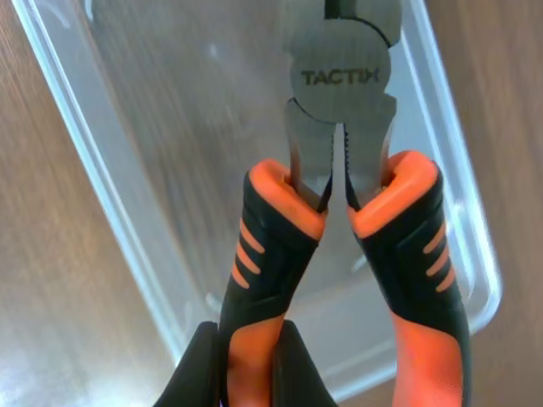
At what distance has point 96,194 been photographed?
270 millimetres

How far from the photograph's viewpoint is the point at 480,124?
1.105 feet

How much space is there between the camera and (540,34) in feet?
1.116

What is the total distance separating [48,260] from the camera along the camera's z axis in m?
0.267

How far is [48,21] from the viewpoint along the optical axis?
0.820 ft

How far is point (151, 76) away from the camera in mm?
270

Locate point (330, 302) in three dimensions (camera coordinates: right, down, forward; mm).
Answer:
(49, 82, 322)

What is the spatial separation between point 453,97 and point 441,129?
0.028 m

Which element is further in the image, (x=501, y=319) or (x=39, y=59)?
(x=501, y=319)

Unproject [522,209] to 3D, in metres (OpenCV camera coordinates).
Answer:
(0.222, 0.006, 0.356)

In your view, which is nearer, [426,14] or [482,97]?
[426,14]

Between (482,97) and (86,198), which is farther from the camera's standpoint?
(482,97)

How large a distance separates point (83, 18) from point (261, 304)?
0.268 meters

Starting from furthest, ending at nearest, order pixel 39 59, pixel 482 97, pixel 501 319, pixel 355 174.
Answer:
pixel 501 319 → pixel 482 97 → pixel 39 59 → pixel 355 174

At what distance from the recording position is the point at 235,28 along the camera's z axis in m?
0.280

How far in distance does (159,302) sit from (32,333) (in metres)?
0.097

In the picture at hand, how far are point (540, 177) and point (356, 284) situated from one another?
7.60 inches

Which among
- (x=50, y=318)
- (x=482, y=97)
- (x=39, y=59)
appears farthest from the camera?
(x=482, y=97)

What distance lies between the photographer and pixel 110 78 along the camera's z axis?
0.865 feet

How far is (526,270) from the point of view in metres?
0.364

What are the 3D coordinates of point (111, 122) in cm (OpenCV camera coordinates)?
(-11.6, -5.9, 26.7)

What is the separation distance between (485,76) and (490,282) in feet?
0.588

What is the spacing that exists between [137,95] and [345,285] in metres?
0.224
